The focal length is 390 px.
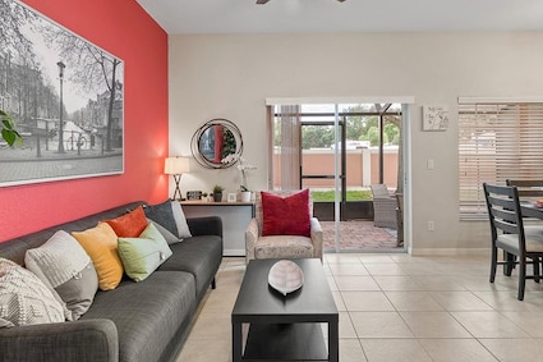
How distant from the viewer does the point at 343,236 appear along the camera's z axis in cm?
570

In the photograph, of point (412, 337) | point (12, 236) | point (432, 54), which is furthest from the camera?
point (432, 54)

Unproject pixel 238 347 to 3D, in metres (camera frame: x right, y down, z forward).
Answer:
(-0.17, 0.85, 2.08)

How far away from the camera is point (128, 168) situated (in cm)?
382

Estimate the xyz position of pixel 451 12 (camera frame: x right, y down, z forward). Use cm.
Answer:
(199, -186, 415)

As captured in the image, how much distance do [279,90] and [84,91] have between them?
8.46 feet

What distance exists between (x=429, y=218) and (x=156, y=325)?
13.0 ft

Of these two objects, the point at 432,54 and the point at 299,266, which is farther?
the point at 432,54

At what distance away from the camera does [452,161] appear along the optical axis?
4943 mm

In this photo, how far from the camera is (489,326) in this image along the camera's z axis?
2.95 meters

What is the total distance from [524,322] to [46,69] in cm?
381

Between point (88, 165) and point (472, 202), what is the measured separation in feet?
14.5

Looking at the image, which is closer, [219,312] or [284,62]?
[219,312]

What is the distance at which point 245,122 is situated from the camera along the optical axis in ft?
16.5

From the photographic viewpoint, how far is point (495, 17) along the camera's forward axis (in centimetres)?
431

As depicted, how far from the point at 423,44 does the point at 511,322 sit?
3.39 meters

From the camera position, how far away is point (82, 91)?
2.91 m

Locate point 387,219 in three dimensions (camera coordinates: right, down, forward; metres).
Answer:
(1.68, 0.54, 5.66)

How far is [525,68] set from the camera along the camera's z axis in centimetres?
481

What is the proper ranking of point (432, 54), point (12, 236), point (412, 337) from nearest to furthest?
point (12, 236)
point (412, 337)
point (432, 54)

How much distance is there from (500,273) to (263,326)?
3.03 metres

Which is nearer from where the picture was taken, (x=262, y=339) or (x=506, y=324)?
(x=262, y=339)

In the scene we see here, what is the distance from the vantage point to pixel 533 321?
302cm
